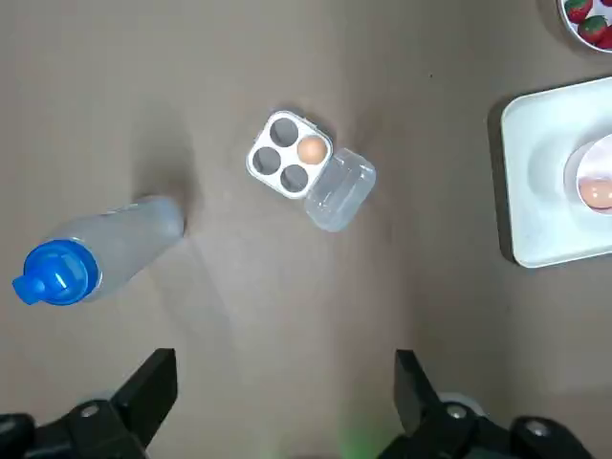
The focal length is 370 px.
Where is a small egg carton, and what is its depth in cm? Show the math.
Location: (274, 163)
Endpoints: (270, 186), (309, 121)
Size in pixels = √((309 - 270)² + (186 - 121)²) = 76 px
True size ≈ 10.7 cm
Depth = focal length × true size / size in pixels = 370 × 10.7 / 76 = 52.1 cm
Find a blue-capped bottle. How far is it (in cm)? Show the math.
Location: (92, 253)
Endpoints: (82, 218), (117, 288)
Size in pixels = √((117 - 82)² + (288 - 218)²) = 78 px
True size ≈ 8.1 cm
Depth = focal length × true size / size in pixels = 370 × 8.1 / 78 = 38.4 cm
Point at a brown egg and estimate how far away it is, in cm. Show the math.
Location: (311, 147)
Endpoints: (297, 150), (326, 150)
Size in pixels = 326 - 297 = 29 px
True size ≈ 4.0 cm
Depth = focal length × true size / size in pixels = 370 × 4.0 / 29 = 51.0 cm
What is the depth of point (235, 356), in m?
0.63
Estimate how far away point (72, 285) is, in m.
0.34
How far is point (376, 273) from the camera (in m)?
0.60
